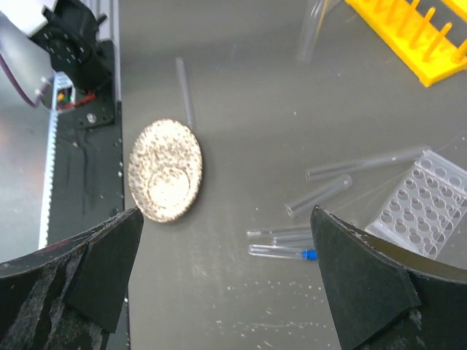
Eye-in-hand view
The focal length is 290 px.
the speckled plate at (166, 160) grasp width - 4.5 inches
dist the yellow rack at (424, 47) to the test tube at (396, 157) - 8.0 inches
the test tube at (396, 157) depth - 16.1 inches
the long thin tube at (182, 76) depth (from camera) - 20.1 inches
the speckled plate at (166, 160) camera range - 17.4 inches
